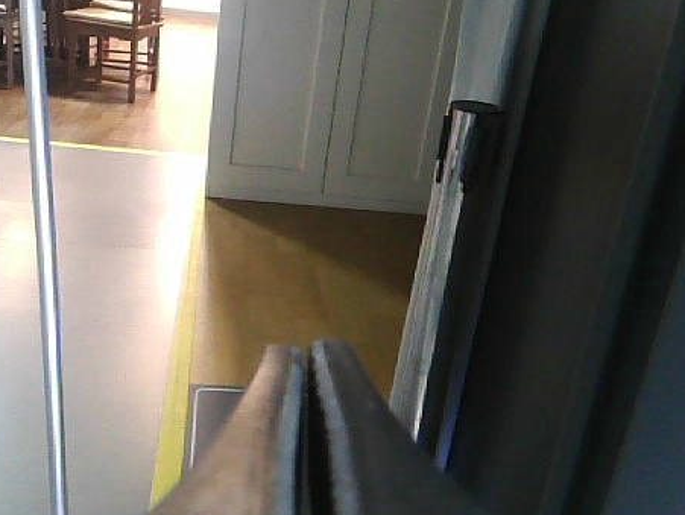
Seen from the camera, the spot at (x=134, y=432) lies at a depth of 1.62 m.
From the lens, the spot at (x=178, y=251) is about 2.46 m away.
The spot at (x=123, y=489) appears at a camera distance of 1.46 m.
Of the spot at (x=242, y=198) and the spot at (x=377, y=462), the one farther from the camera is the spot at (x=242, y=198).
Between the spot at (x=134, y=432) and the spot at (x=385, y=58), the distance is 1.84 m.
